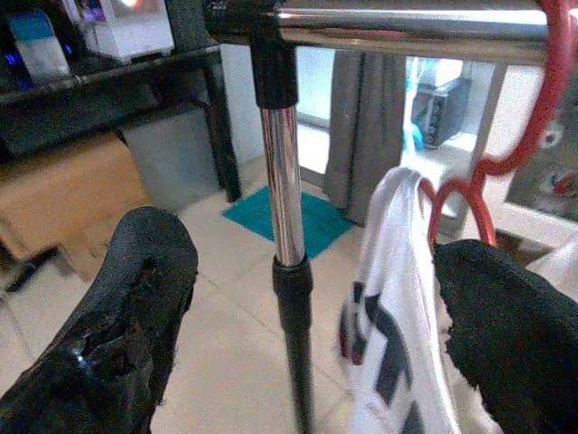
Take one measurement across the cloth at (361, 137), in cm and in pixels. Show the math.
Actual span: about 24.0 cm
Edge pixels: (329, 135), (402, 141)
Apparent span = sqrt((402 - 329)^2 + (141 - 135)^2) = 73 px
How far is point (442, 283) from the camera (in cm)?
10.9
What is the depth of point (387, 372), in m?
0.298
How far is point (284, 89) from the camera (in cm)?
20.6
